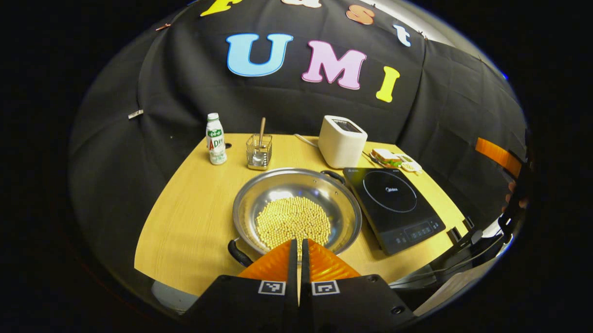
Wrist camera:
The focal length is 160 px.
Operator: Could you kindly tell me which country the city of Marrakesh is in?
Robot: Marrakesh is in Morocco.
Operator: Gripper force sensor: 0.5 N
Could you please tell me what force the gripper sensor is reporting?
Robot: The gripper force sensor is reporting 0.5 N.
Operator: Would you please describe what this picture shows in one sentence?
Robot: A gripper reaches toward a metal pan of small yellowish balls on a wooden table, with a bottle, a white appliance and a black cooktop nearby and colorful letters on a dark cloth behind.
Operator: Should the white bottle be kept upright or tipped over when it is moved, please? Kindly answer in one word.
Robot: Upright
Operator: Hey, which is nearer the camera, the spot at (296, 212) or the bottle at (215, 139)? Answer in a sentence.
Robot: Looking at the spot at (296, 212) and the bottle at (215, 139), what sits nearer the lens is the spot at (296, 212).
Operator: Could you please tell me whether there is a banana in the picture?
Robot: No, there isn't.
